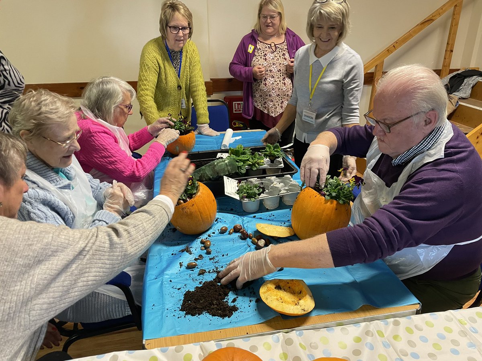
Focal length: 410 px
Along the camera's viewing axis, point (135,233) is 111 cm out.
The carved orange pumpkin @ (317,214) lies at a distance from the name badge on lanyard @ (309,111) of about 95 cm.
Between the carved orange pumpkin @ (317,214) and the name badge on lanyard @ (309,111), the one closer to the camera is the carved orange pumpkin.
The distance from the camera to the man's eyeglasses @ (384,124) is 126 cm.
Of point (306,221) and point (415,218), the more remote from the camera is point (306,221).
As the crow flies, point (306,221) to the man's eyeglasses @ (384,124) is 39 cm.
